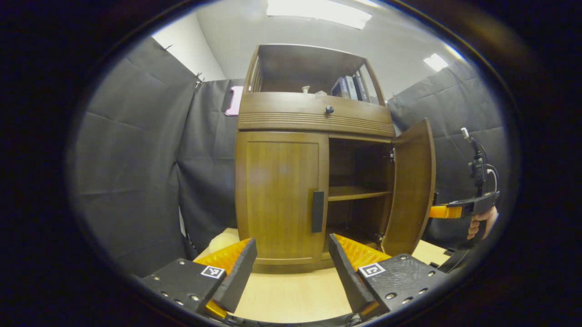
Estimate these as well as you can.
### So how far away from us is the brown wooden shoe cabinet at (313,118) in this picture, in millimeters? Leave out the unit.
398

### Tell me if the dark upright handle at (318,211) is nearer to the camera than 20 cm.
Nope.

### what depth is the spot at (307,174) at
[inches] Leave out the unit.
15.4

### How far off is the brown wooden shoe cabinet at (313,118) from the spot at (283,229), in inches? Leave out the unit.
14.8

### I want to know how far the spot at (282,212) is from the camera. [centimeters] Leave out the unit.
38.0

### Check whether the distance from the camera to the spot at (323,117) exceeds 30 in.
Nope.

